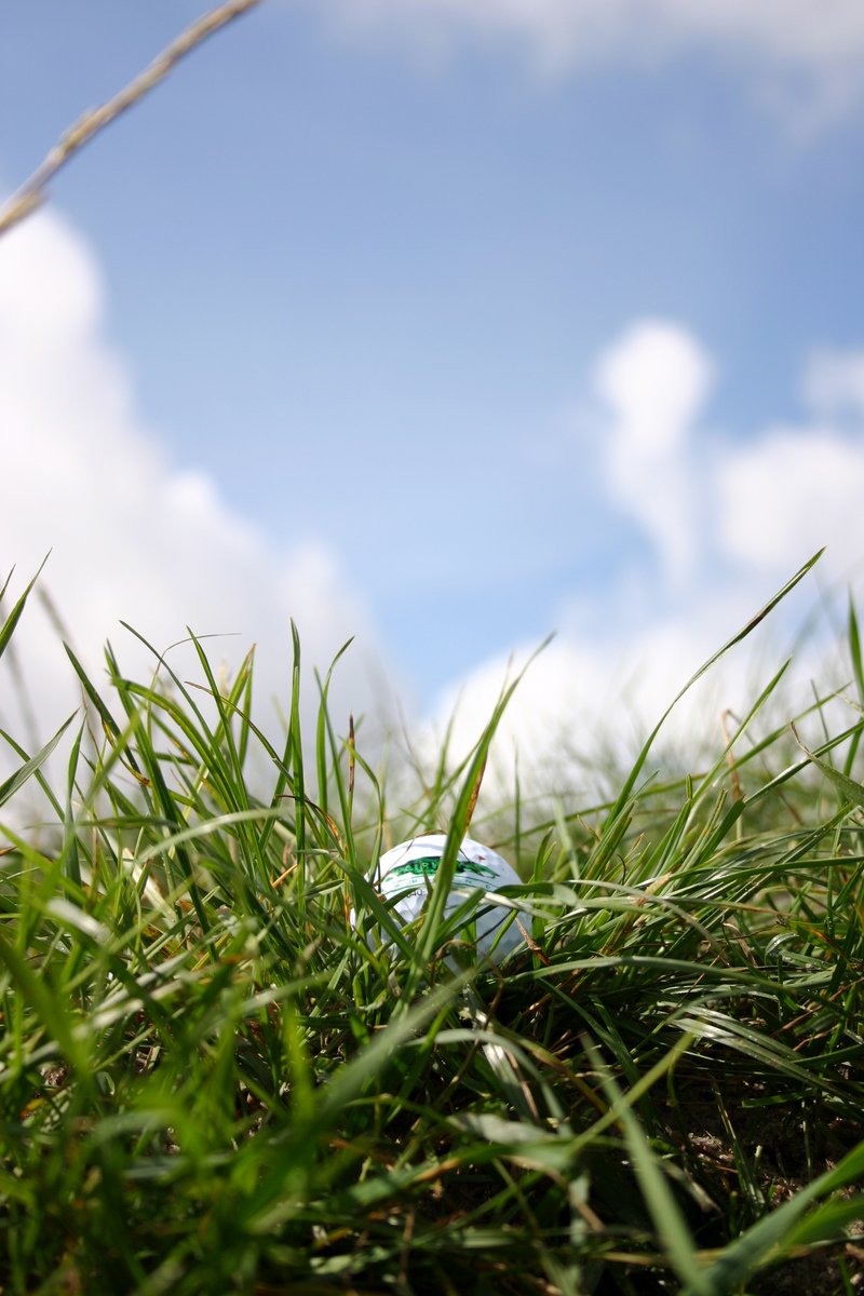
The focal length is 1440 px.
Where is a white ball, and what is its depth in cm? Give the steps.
Pixel: (468, 881)
Edge pixels: (383, 854), (524, 921)
Size in pixels = √((524 - 383)² + (921 - 854)²) = 156 px
Real size ≈ 4.1 cm
Distance from the camera = focal length × real size / size in pixels = 1440 × 4.1 / 156 = 37.8 cm
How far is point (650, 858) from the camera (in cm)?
38.1
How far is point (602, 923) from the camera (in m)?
0.351
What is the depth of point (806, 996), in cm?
35.3
